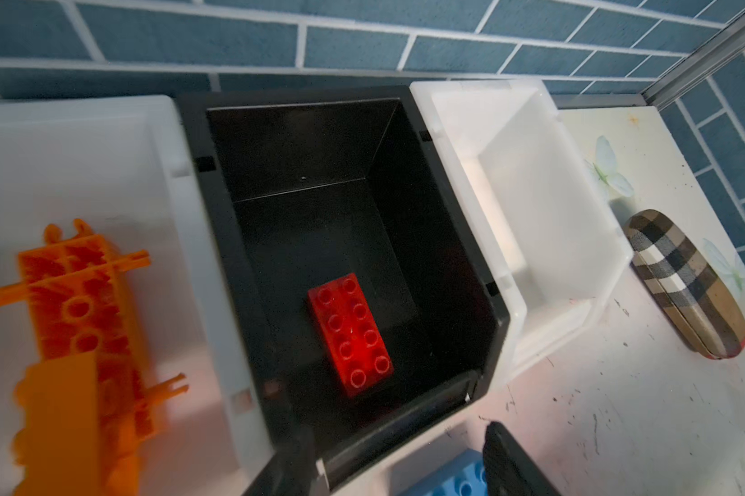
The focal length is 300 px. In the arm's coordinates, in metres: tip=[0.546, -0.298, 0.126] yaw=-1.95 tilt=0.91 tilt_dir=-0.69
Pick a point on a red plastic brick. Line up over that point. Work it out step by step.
Red plastic brick: pixel (340, 307)
Spot straight below the gripper: (337, 408)
Gap right in the picture ~ -0.005 m
Gap up in the picture ~ 0.054 m
Picture right, in the arm's axes = (cos(yaw), sin(yaw)) = (cos(-1.95), sin(-1.95)) = (-0.370, -0.929)
Picture up, in the arm's axes = (-sin(yaw), cos(yaw)) = (0.929, -0.370)
Move = gap right * picture right + gap up * picture up = -0.005 * (-0.370, -0.929) + 0.054 * (0.929, -0.370) = (0.052, -0.015) m
Goal = tip + move = (0.546, -0.298) + (0.052, -0.015) = (0.598, -0.313) m
Length of the move = sqrt(0.052**2 + (-0.015)**2) = 0.054 m
Lined up to begin with (within 0.02 m)? 0.054 >= 0.02, so no
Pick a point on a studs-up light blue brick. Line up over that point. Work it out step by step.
Studs-up light blue brick: pixel (454, 485)
Spot straight below the gripper: (337, 408)
Gap right in the picture ~ 0.070 m
Gap up in the picture ~ -0.040 m
Picture right, in the arm's axes = (cos(yaw), sin(yaw)) = (cos(-1.95), sin(-1.95)) = (-0.370, -0.929)
Picture up, in the arm's axes = (-sin(yaw), cos(yaw)) = (0.929, -0.370)
Move = gap right * picture right + gap up * picture up = 0.070 * (-0.370, -0.929) + (-0.040) * (0.929, -0.370) = (-0.063, -0.050) m
Goal = tip + move = (0.546, -0.298) + (-0.063, -0.050) = (0.483, -0.348) m
Length of the move = sqrt((-0.063)**2 + (-0.050)**2) = 0.080 m
Lined up to begin with (within 0.02 m)? 0.080 >= 0.02, so no
